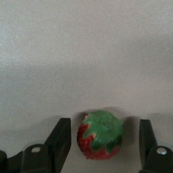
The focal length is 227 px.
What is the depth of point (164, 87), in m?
0.163
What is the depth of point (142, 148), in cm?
13.9
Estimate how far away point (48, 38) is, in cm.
16.2
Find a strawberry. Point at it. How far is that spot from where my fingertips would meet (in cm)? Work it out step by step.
Where the fingertips would meet: at (104, 139), depth ≈ 16.4 cm
Strawberry: at (100, 135), depth ≈ 13.7 cm
Ahead = object depth − fingertip depth = 13.7 − 16.4 = -2.7 cm
Right of the fingertips ≈ -0.1 cm
Down from the fingertips ≈ -1.3 cm
Distance = √(ahead² + right² + down²) = √((-2.7)² + (-0.1)² + (-1.3)²) = 3.0 cm
